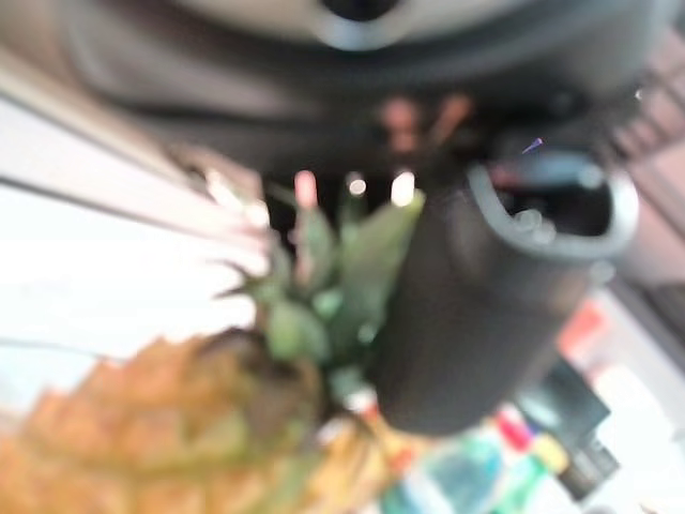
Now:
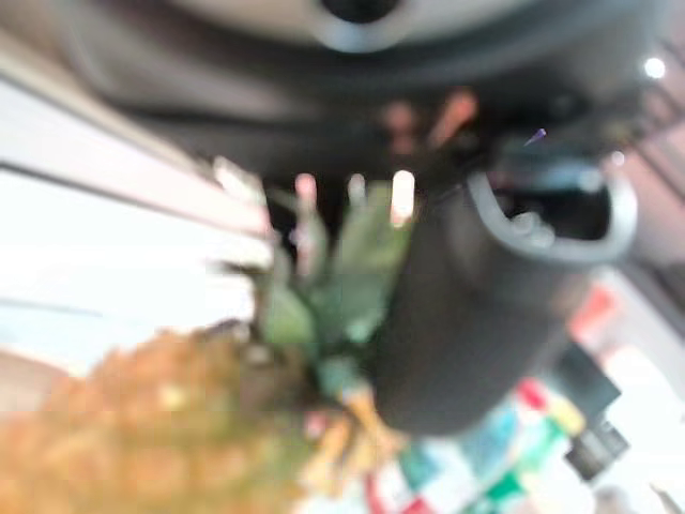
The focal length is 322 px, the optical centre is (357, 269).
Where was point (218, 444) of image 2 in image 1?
moved
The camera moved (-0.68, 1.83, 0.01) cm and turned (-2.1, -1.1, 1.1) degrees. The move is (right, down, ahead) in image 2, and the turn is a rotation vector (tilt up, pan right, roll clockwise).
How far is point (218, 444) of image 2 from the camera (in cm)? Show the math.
Match in image 1: it moved, so can't triangulate
Estimated depth ≈ 7.3 cm
